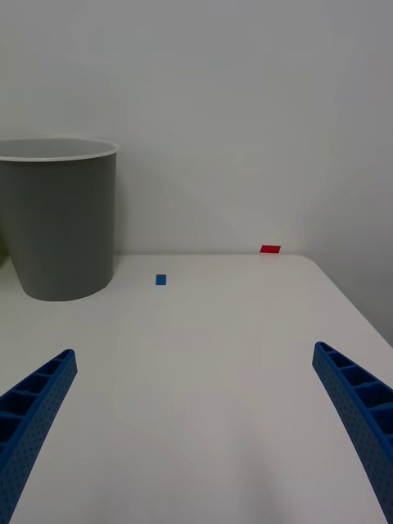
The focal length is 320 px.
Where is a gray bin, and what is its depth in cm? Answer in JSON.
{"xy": [60, 219], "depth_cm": 45.1}
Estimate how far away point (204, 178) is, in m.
0.627
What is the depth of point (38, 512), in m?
0.261
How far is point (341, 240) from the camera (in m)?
0.721
